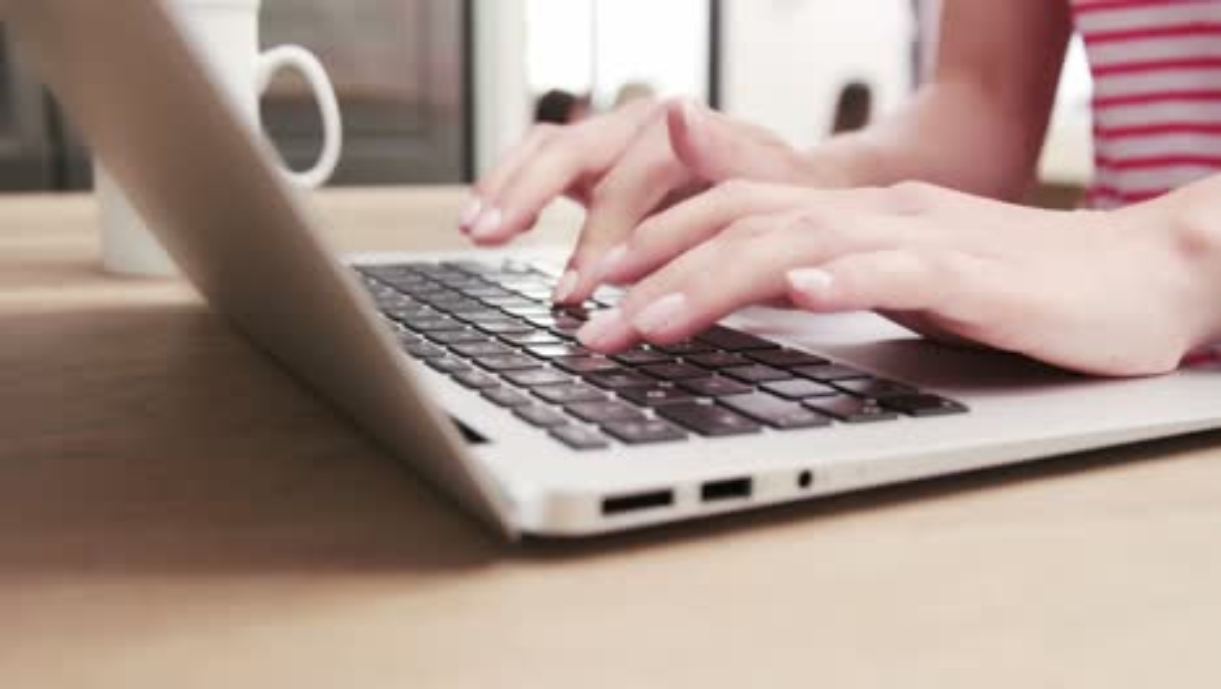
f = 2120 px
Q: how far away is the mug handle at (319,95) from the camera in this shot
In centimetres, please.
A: 103.5 centimetres
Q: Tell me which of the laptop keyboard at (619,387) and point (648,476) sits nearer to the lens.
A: Point (648,476)
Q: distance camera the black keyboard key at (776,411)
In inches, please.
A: 23.8 inches
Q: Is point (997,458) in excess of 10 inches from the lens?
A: Yep
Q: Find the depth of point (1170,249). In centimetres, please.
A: 71.9 centimetres
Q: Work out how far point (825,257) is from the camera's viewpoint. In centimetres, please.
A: 67.0 centimetres
